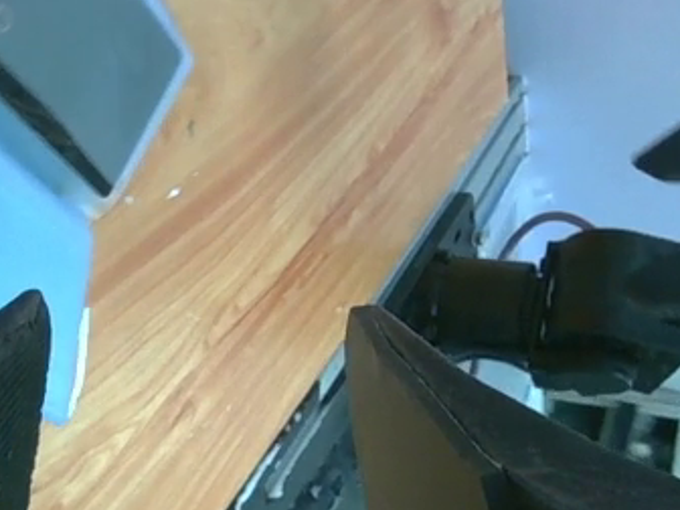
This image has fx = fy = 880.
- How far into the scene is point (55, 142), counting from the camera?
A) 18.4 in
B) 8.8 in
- B) 8.8 in
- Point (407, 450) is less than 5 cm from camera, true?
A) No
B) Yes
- A) No
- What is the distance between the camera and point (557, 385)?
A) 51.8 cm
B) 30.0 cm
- A) 51.8 cm
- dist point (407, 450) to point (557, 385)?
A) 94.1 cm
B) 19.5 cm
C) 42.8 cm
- C) 42.8 cm
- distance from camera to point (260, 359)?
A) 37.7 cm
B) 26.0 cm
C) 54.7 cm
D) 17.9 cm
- A) 37.7 cm
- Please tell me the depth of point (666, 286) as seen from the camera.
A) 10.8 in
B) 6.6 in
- A) 10.8 in
